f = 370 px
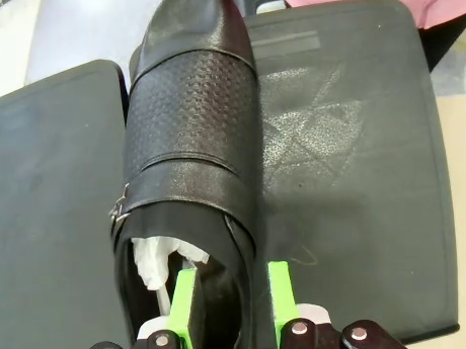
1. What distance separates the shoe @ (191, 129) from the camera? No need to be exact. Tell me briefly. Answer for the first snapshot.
The shoe @ (191, 129) lies at roughly 18 cm from the camera.
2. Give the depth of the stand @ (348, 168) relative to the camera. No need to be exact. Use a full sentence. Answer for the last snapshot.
The stand @ (348, 168) has a depth from the camera of 24 cm.
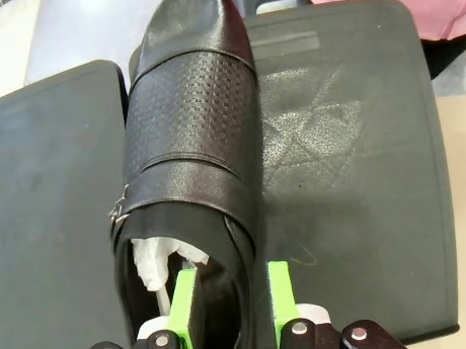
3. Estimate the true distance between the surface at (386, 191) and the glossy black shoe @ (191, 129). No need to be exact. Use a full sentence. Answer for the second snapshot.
The direct distance between the surface at (386, 191) and the glossy black shoe @ (191, 129) works out to 14 cm.
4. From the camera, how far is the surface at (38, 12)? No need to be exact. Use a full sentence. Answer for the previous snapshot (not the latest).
The photo places the surface at (38, 12) at a depth of 176 cm.
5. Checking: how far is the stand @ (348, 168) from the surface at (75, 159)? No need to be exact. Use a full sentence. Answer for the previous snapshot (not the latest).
The actual distance between the stand @ (348, 168) and the surface at (75, 159) is close to 20 cm.
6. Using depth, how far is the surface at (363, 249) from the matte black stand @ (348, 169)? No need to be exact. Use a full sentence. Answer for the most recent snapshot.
The actual distance between the surface at (363, 249) and the matte black stand @ (348, 169) is close to 6 cm.
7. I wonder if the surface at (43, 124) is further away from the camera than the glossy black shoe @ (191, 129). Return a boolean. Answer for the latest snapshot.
true
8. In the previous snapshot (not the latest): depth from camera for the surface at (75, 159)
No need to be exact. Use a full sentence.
The distance from the camera to the surface at (75, 159) is 26 cm.
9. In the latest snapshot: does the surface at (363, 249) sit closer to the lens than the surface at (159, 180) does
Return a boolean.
false
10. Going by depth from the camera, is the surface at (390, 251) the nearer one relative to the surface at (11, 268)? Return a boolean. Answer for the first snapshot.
true
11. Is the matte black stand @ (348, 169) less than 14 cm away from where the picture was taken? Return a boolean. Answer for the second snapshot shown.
false
